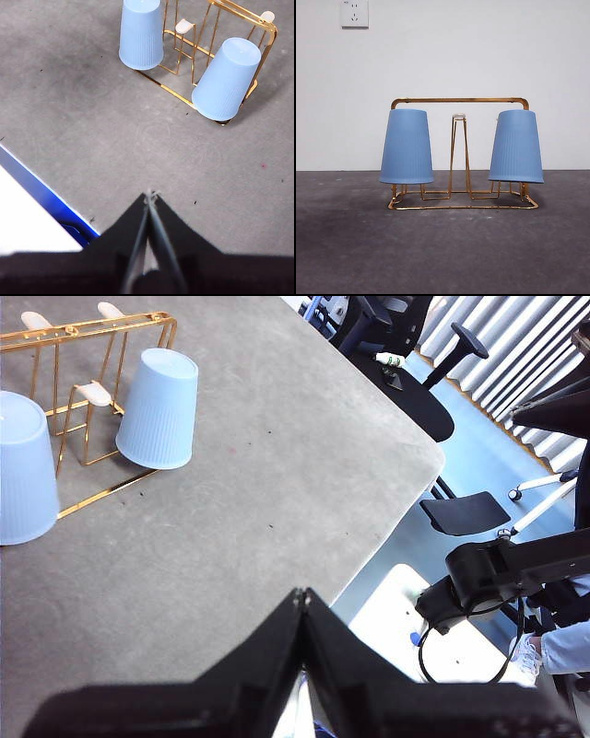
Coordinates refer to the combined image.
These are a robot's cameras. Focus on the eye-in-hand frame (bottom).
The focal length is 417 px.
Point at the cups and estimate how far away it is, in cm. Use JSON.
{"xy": [23, 472], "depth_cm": 31.9}
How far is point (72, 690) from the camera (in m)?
0.353
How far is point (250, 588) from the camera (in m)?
0.488
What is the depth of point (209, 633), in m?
0.435
